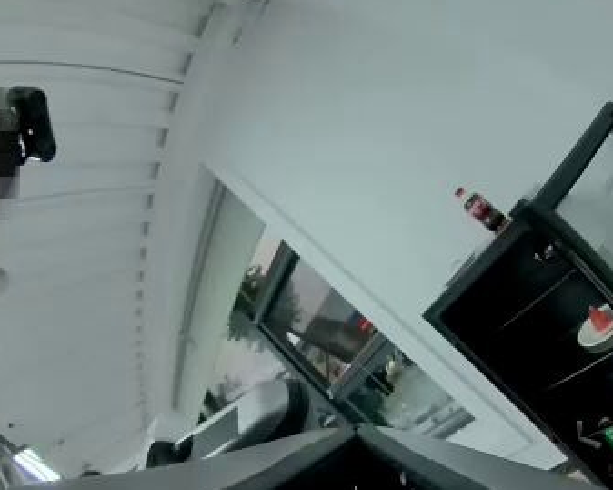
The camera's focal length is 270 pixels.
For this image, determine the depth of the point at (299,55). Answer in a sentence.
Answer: That's 4.2 feet.
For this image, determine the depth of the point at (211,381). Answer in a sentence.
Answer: That's 8.6 feet.
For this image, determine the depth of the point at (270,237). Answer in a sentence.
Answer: That's 6.0 feet.
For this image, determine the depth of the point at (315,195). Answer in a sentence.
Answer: That's 4.2 feet.
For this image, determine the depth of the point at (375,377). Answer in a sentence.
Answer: That's 4.9 feet.
